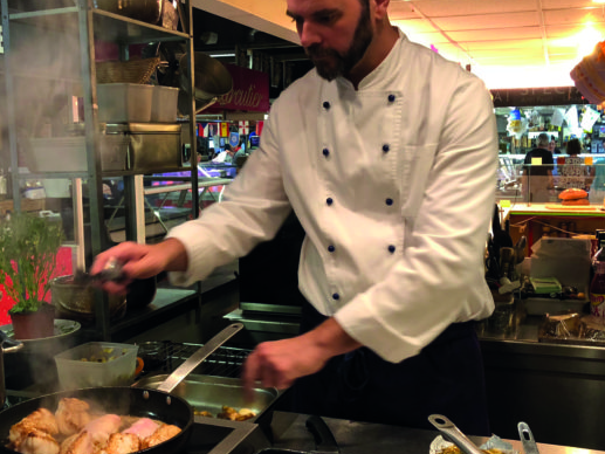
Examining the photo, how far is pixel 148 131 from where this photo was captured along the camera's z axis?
2.94 metres

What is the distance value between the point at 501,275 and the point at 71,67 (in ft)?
6.71

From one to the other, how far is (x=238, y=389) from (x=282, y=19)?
5.22 m

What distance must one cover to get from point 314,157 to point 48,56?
180cm

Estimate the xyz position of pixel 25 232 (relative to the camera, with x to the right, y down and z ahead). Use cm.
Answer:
(-80, 2, 200)

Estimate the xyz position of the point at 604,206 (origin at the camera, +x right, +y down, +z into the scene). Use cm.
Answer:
(322, -22, 756)

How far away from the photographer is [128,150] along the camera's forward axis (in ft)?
9.32

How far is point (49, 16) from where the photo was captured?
109 inches

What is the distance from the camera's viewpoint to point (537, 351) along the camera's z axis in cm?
260

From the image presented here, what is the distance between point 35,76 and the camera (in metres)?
3.02

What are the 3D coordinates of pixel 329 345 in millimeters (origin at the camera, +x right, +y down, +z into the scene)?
(48, 214, 1263)

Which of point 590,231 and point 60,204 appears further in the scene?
point 590,231

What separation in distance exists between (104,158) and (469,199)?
1.74 m

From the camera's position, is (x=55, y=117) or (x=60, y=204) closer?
(x=55, y=117)

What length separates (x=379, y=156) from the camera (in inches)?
64.5

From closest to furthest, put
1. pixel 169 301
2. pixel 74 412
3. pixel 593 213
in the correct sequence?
1. pixel 74 412
2. pixel 169 301
3. pixel 593 213

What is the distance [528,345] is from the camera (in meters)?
2.61

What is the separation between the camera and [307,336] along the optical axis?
1258 millimetres

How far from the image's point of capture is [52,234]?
2.06 metres

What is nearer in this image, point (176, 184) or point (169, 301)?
point (169, 301)

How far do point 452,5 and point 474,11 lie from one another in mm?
360

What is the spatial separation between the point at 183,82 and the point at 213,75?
1.07m

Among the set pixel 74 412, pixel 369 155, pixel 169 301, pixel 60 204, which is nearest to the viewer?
pixel 74 412
